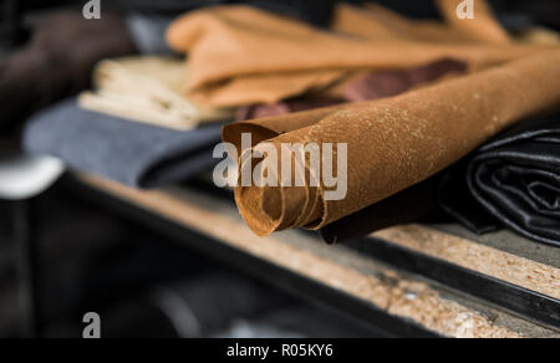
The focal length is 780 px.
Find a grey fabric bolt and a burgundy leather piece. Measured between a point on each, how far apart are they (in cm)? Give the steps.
Grey fabric bolt: pixel (121, 147), depth ≈ 104.5 cm
Burgundy leather piece: pixel (360, 88), depth ≈ 104.1 cm
Offset across the image ≈ 32.8 cm
Depth offset = 104.5 - 104.1 = 0.4 cm
Distance = √(offset across the image² + depth offset²) = √(32.8² + 0.4²) = 32.8 cm
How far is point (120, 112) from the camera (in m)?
1.163
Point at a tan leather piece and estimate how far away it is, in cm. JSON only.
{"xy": [148, 93], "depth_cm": 113.9}
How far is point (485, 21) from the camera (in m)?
1.389
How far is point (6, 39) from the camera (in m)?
1.276
